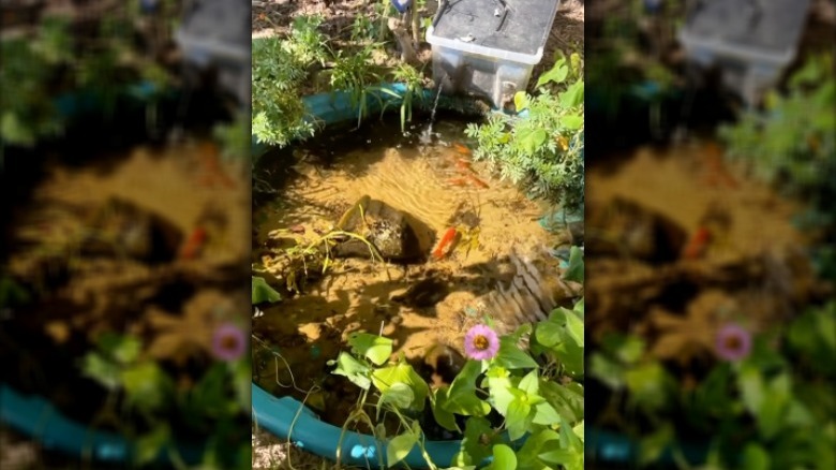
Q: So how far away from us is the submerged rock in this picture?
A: 3.15 m
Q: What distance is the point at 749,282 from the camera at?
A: 1.34 m
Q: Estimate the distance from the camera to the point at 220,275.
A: 1.34 m
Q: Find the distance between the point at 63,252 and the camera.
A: 1.33 m
